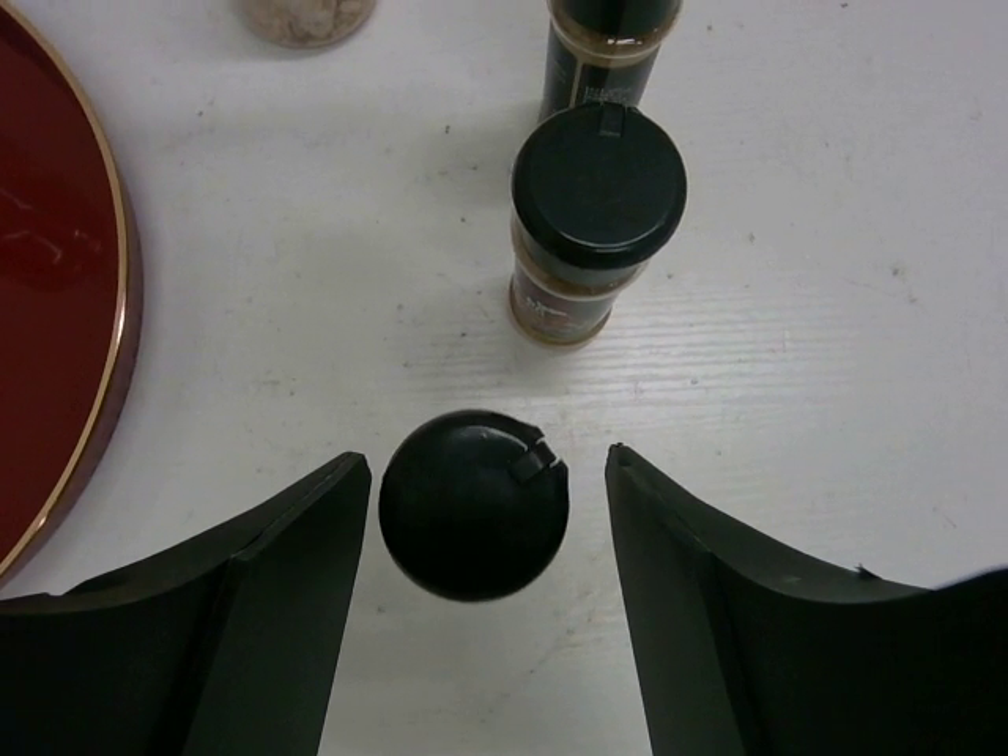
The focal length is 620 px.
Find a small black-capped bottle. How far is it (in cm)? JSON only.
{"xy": [474, 511], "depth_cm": 13.0}
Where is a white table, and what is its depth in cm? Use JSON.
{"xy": [788, 396], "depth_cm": 24.2}
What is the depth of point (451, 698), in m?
0.222
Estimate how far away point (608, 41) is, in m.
0.179
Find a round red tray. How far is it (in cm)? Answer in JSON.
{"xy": [79, 315], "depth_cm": 23.5}
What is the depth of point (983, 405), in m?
0.242
